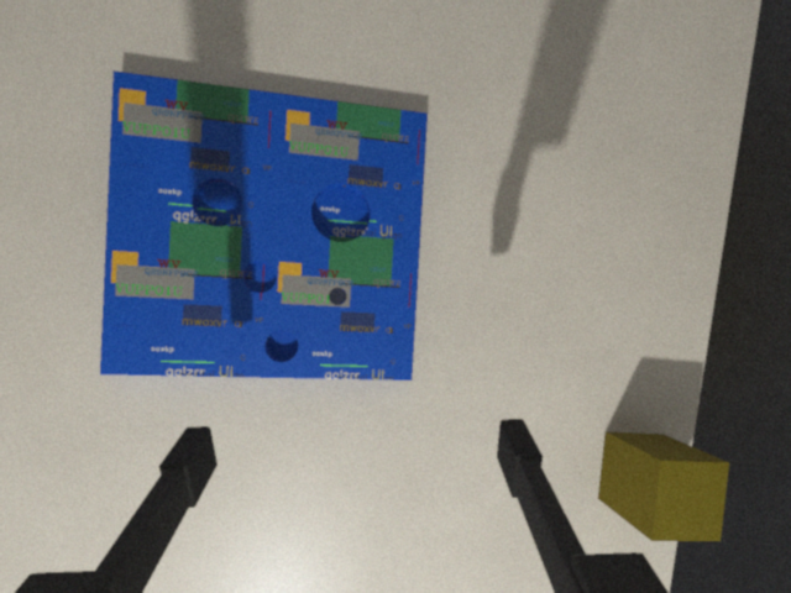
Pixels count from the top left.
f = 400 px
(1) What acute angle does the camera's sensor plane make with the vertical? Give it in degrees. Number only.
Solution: 80
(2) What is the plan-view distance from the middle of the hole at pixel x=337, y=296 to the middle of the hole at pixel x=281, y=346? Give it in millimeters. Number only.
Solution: 34
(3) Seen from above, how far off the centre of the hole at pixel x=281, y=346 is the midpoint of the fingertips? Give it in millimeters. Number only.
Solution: 41
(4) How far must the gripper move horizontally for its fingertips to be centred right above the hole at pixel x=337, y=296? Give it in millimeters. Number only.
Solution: 50
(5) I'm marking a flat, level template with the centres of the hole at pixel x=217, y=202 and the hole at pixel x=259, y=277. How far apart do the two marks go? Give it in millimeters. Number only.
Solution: 37
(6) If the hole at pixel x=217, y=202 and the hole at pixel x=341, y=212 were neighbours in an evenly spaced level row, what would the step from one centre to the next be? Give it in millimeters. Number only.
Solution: 54
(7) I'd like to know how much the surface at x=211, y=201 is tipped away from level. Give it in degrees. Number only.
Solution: 0
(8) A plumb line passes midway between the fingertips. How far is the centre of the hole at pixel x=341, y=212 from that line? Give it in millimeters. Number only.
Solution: 88
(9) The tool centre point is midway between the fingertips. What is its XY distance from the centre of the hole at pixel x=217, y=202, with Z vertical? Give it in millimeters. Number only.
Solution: 108
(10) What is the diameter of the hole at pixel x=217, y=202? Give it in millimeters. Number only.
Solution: 21
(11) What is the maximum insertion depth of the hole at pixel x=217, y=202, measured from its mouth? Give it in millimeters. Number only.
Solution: 7
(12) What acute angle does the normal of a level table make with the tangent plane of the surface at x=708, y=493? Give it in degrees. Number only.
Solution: 90
